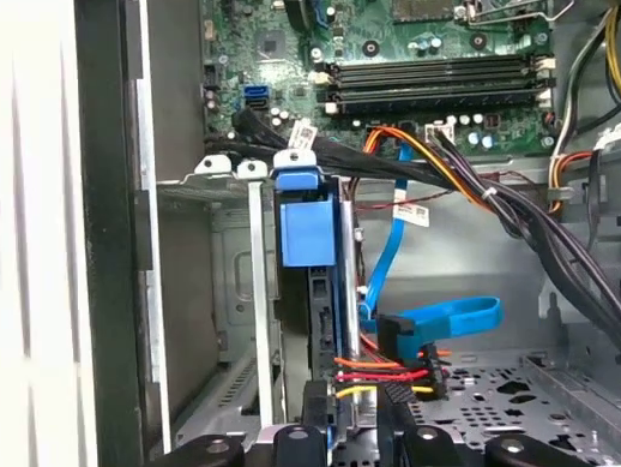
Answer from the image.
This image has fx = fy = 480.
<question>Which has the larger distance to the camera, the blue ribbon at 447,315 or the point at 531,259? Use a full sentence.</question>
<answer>In terms of distance to the camera, between the blue ribbon at 447,315 and the point at 531,259 the larger belongs to the point at 531,259.</answer>
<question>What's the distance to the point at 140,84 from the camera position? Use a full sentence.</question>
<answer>The distance from the camera to the point at 140,84 comes out to 7.5 inches.</answer>
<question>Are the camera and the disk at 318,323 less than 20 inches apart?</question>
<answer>Yes</answer>
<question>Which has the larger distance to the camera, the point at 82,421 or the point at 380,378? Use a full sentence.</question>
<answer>Comparing the point at 380,378 and the point at 82,421, the more distant object is the point at 82,421.</answer>
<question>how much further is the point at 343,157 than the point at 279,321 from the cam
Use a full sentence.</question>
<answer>With the point at 279,321 set to zero depth, the point at 343,157 sits at 2.6 inches.</answer>
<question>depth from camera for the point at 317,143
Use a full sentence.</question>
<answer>Looking through the camera, the point at 317,143 is about 10.6 inches away.</answer>
